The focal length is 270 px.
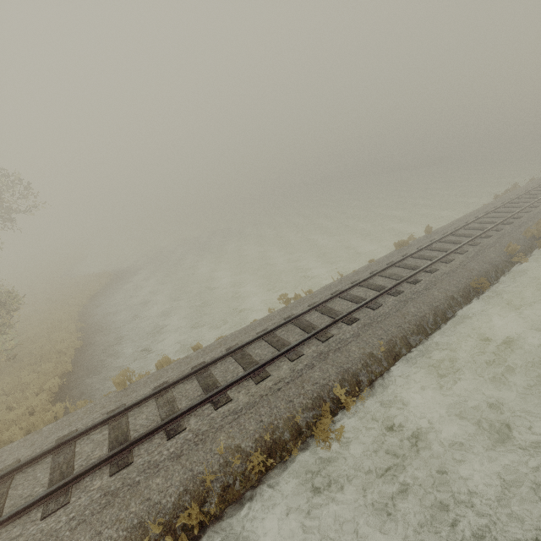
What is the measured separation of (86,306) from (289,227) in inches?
907

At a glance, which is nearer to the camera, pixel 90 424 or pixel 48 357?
pixel 90 424

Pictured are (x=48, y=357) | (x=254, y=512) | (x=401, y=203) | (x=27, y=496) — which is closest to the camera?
(x=254, y=512)

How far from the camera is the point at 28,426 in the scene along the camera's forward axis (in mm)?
9383

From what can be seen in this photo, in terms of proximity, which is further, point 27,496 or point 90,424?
point 90,424

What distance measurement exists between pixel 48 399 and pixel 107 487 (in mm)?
7184

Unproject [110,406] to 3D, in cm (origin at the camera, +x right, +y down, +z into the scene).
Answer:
(-541, 458, 913)

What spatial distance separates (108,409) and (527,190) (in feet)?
104

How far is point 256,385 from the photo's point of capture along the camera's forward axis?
8.45 metres

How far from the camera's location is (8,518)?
6051 millimetres

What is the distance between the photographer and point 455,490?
586 centimetres

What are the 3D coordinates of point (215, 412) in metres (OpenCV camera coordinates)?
(-1.60, 4.11, 7.80)

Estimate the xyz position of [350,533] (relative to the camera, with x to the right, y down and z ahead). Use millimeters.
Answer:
(1623, 5350, 5496)

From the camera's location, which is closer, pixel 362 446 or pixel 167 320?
pixel 362 446

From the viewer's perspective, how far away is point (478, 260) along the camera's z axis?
13422 millimetres

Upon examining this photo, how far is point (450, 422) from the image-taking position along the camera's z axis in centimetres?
732

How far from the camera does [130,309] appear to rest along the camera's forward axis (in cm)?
1900

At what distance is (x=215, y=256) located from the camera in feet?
93.1

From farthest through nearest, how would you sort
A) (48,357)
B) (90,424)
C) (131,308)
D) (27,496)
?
(131,308) > (48,357) > (90,424) > (27,496)

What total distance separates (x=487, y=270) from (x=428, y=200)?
2441cm

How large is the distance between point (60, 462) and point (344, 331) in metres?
9.30
